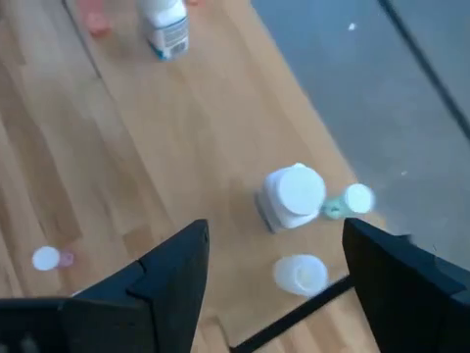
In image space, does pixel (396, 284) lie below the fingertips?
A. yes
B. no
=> A
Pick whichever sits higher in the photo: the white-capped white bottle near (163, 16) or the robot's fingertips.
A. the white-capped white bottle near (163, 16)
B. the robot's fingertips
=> A
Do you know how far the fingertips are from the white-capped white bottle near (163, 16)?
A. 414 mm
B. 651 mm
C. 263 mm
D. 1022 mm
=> C
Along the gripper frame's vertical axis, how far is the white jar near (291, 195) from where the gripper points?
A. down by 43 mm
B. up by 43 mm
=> A
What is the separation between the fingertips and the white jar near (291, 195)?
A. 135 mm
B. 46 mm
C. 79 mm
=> A
